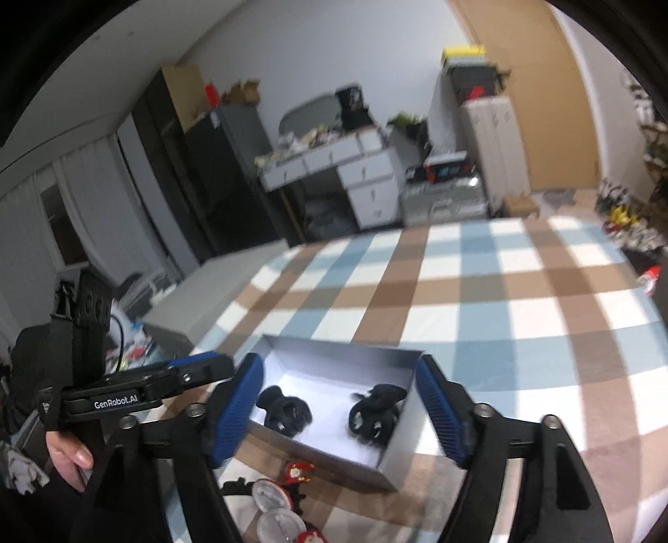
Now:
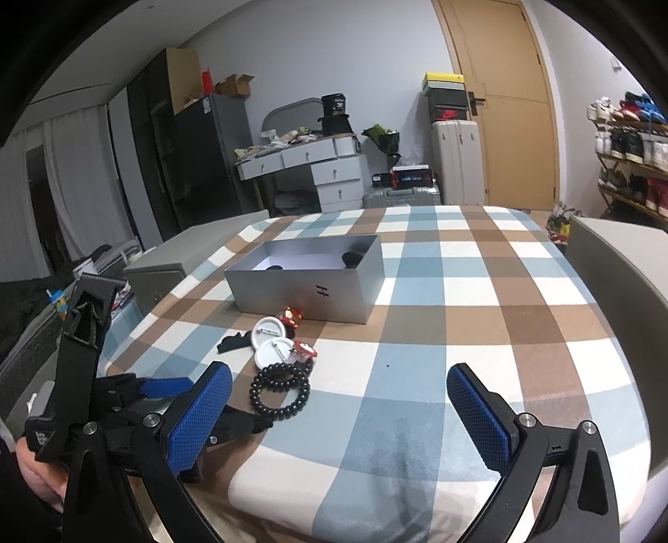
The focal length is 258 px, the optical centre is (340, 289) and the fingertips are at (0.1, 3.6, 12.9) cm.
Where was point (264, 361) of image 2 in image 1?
[267, 539]
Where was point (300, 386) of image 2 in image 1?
out of view
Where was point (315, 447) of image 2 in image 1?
out of view
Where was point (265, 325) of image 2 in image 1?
[267, 489]
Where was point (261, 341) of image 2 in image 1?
[264, 505]
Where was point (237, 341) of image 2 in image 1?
[240, 489]
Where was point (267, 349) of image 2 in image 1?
[270, 525]
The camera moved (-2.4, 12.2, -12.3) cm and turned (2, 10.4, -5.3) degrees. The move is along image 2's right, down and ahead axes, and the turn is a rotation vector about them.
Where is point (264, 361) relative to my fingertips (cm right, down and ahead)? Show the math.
In image 1: (267, 539)
Lens distortion: too large to triangulate
Depth by eye ~ 22.6 cm
Right of the camera ~ -7.1 cm
Down from the camera ~ 6.7 cm
From the fingertips = (right, down, depth) - fingertips = (-7.1, 6.7, 22.6) - (0.1, 3.6, 12.9) = (-7.2, 3.1, 9.7) cm
Between the fingers? no
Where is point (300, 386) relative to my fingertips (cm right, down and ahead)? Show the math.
In image 1: out of view, so can't triangulate
Depth by eye ~ 19.7 cm
Right of the camera ~ -3.3 cm
Down from the camera ~ 7.8 cm
From the fingertips = (right, down, depth) - fingertips = (-3.3, 7.8, 19.7) - (0.1, 3.6, 12.9) = (-3.4, 4.2, 6.8) cm
Between the fingers? no
